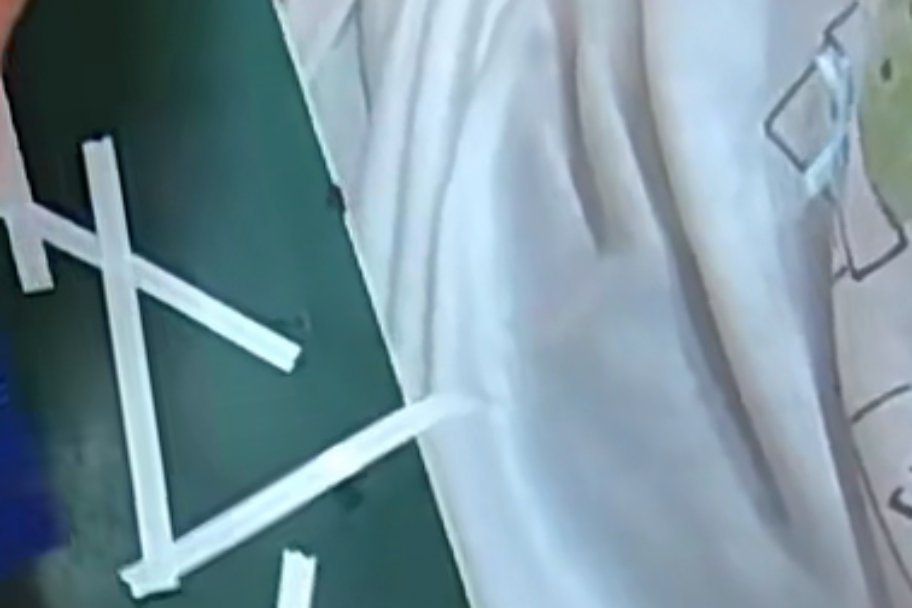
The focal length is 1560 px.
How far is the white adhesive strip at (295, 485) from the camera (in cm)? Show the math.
Edge pixels: (127, 587), (470, 399)
True size ≈ 6.5 cm
Size in the image = √((470 − 127)² + (587 − 399)²) = 391 px
Depth = focal length × true size / size in the image = 1560 × 6.5 / 391 = 25.9 cm
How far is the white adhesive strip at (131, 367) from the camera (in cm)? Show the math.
Edge pixels: (100, 138), (154, 595)
True size ≈ 7.7 cm
Size in the image = √((154 − 100)² + (595 − 138)²) = 460 px
Depth = focal length × true size / size in the image = 1560 × 7.7 / 460 = 26.1 cm
